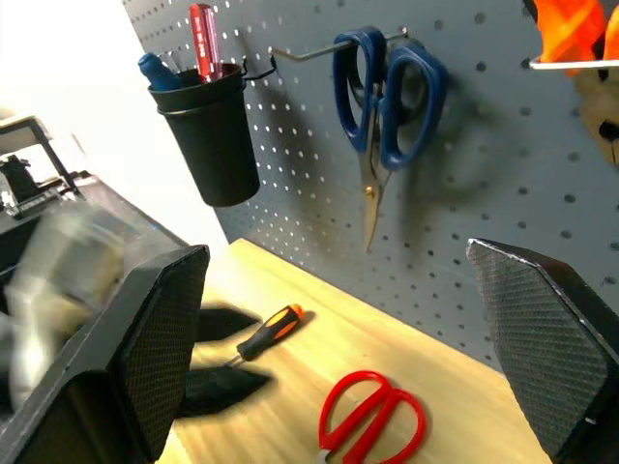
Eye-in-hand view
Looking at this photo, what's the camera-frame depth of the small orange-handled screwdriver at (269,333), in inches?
16.9 in

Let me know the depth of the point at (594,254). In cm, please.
21.6 cm

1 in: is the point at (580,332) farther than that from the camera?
yep

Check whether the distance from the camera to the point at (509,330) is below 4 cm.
nope

